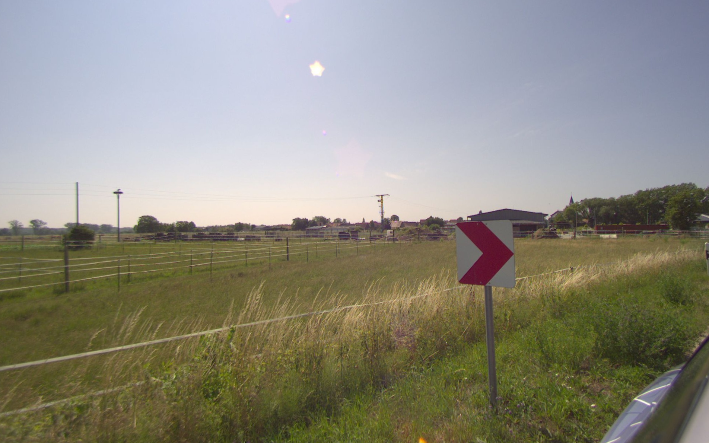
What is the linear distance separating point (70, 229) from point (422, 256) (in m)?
52.9

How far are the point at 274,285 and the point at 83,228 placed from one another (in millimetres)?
53234

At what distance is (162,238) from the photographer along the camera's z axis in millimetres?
79148

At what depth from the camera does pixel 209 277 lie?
21.2 meters

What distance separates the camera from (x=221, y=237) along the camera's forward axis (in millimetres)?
77828

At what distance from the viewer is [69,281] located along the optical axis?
21.1m

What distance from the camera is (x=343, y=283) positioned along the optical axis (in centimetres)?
1731

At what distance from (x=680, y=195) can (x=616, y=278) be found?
80775mm

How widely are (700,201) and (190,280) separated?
87.5m

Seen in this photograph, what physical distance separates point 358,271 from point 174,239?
5715 centimetres

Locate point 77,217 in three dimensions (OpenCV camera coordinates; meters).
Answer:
(-42.29, -0.52, 55.75)

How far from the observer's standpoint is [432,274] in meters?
20.4

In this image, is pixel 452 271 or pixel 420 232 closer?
pixel 452 271

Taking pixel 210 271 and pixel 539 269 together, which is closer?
pixel 539 269

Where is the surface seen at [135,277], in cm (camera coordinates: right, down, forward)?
(-1302, 320, 2182)

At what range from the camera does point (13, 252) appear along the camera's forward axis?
152ft

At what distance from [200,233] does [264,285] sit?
217ft

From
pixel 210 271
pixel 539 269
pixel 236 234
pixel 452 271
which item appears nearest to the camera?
pixel 539 269

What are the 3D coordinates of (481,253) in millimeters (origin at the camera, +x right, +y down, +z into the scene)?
(12301, 2938, 35985)

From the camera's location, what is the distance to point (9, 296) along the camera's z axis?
16.2m

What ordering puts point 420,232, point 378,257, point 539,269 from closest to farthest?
point 539,269
point 378,257
point 420,232

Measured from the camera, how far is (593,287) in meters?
9.15

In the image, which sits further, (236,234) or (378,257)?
(236,234)
